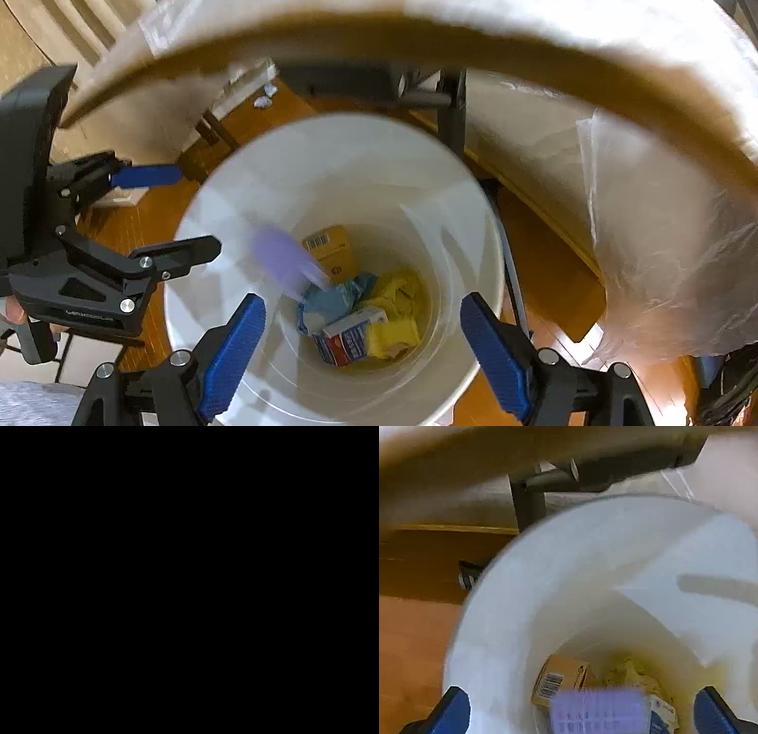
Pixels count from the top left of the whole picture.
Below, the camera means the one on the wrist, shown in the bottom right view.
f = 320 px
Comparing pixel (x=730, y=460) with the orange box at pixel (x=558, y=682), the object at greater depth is pixel (x=730, y=460).
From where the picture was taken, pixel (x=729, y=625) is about 11.0 inches away.
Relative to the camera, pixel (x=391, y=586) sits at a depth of 45.1 inches.
